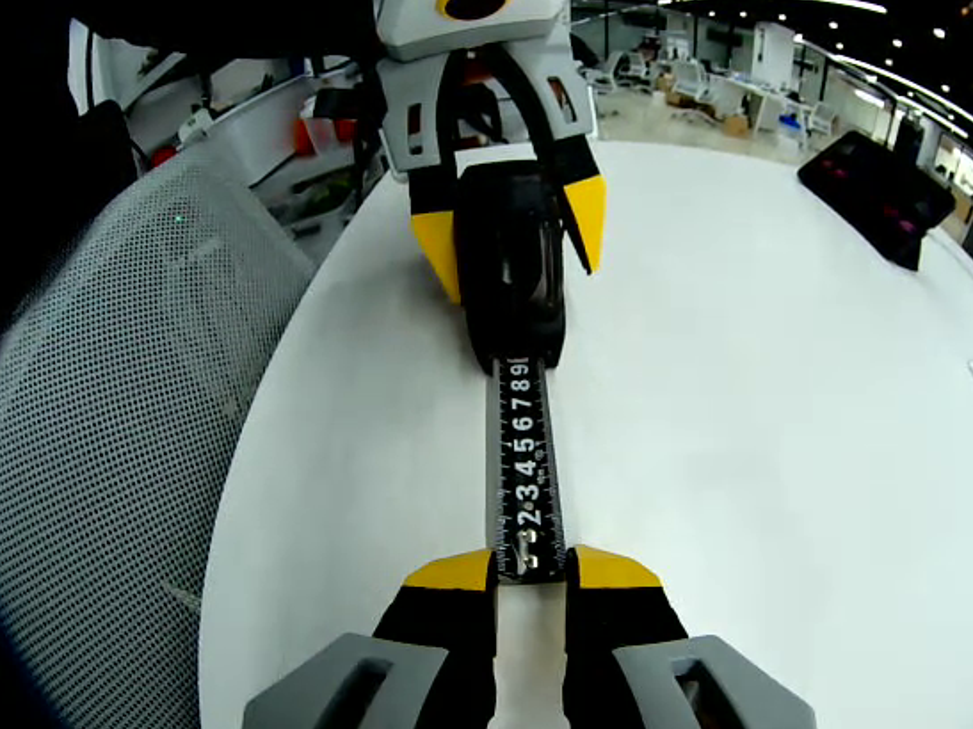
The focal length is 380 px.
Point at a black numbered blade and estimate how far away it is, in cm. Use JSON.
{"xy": [530, 528], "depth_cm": 12.3}
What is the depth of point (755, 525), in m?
0.128
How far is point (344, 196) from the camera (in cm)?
135.2
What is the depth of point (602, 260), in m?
0.253
